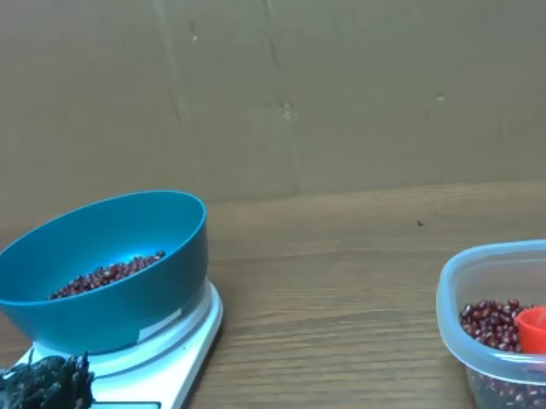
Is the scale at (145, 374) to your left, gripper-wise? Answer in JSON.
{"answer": true}
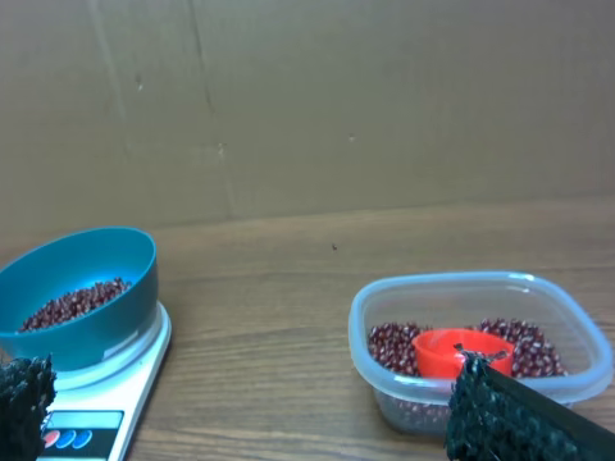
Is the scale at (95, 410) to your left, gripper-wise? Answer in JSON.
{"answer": true}
